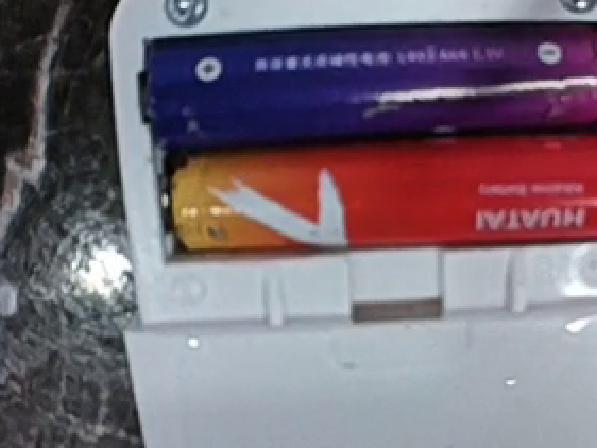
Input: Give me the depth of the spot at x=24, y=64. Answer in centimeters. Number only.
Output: 8.0
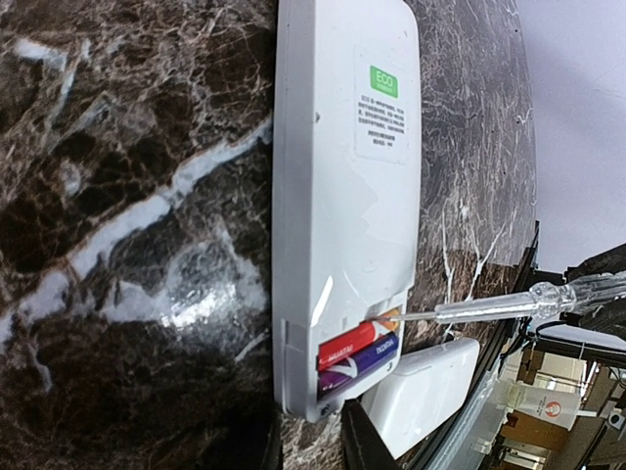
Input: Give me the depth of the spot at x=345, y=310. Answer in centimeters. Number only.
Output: 8.8
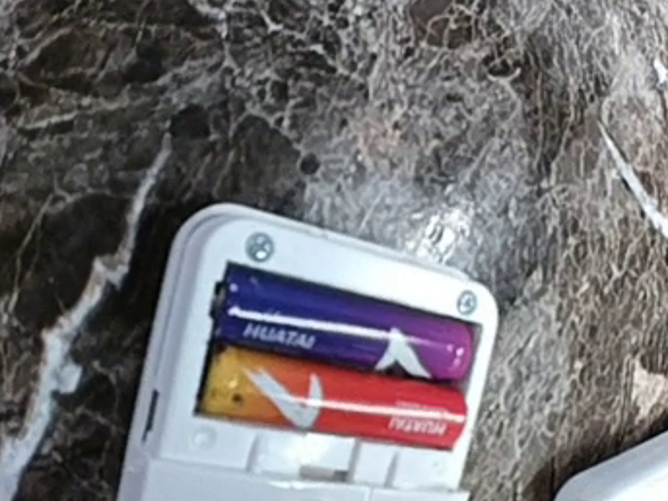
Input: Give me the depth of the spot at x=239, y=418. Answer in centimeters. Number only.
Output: 8.8
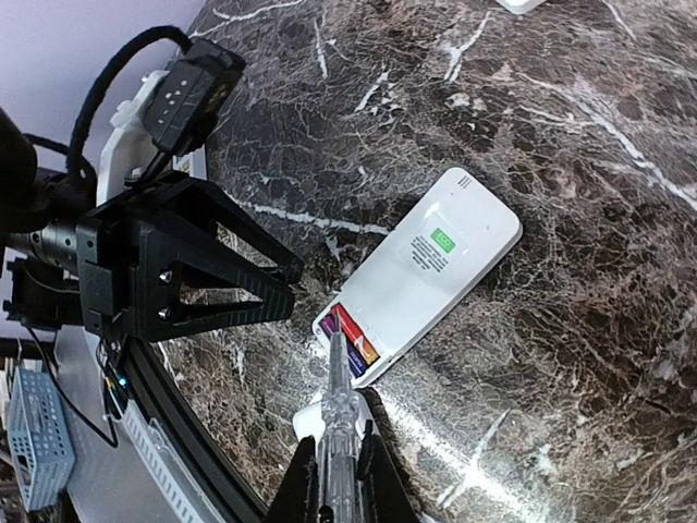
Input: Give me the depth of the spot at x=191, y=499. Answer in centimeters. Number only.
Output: 29.6
